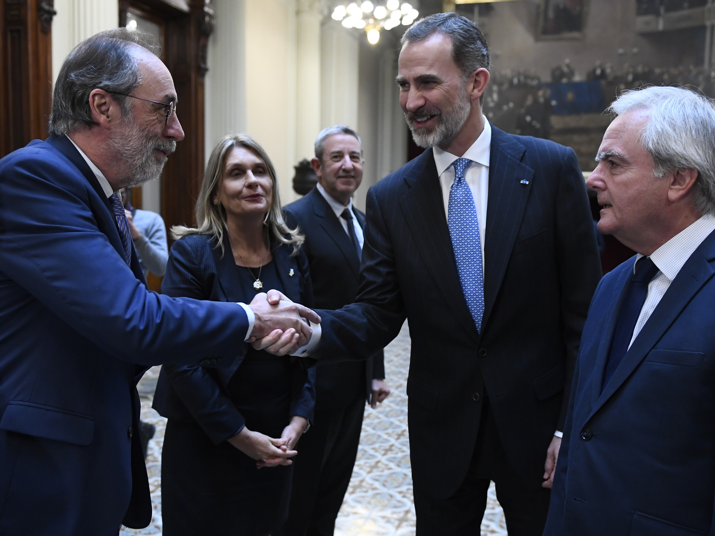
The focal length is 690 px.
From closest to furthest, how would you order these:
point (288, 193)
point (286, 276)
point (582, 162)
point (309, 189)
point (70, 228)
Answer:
1. point (70, 228)
2. point (286, 276)
3. point (309, 189)
4. point (288, 193)
5. point (582, 162)

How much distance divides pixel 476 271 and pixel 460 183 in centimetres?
31

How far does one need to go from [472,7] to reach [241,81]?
6.02 meters

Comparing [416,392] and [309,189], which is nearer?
[416,392]

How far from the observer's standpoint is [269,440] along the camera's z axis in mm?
2421

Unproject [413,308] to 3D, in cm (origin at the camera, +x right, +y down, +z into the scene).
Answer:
(19, 13, 230)

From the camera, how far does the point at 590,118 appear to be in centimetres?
1218

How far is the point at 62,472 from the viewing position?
1.65 metres

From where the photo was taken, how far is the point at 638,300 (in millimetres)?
1638

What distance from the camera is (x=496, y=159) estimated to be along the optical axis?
89.3 inches

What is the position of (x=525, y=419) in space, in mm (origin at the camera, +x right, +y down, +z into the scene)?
(521, 471, 2132)

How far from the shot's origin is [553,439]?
2145 millimetres

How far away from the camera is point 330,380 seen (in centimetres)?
312

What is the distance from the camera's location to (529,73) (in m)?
12.4

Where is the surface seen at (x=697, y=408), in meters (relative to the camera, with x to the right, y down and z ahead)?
(0.69, 0.29, 1.38)

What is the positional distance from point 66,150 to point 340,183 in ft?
6.74

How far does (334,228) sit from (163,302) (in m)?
1.81

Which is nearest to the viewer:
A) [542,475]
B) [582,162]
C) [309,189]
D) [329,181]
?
[542,475]

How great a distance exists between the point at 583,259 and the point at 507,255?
241 millimetres

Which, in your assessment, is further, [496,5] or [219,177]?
[496,5]

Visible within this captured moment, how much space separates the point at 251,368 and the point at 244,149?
919mm

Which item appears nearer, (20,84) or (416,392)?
(416,392)

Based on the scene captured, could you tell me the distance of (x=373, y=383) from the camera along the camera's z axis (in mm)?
3435
